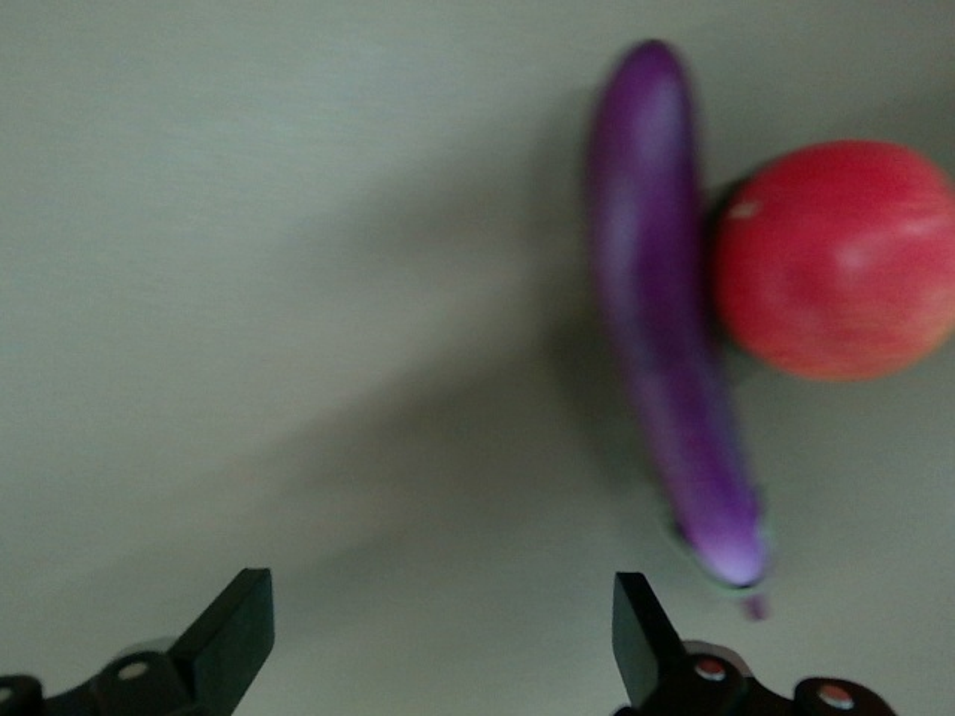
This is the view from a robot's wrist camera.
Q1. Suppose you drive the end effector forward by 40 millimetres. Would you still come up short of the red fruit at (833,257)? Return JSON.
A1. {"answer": false}

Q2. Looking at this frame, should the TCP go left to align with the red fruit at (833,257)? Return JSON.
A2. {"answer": false}

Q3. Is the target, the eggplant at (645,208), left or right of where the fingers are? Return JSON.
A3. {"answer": "right"}

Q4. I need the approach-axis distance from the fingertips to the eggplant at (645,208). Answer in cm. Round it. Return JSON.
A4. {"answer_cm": 4}

